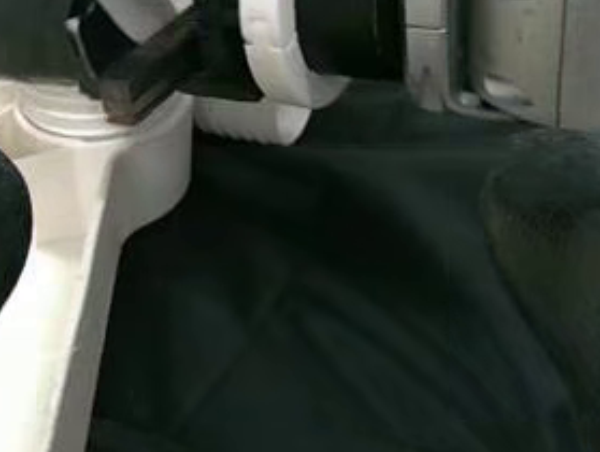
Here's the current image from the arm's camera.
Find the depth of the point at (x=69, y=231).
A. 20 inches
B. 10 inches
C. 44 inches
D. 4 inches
B
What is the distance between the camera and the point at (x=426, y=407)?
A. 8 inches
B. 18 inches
A
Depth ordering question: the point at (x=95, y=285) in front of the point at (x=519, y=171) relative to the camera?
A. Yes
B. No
B
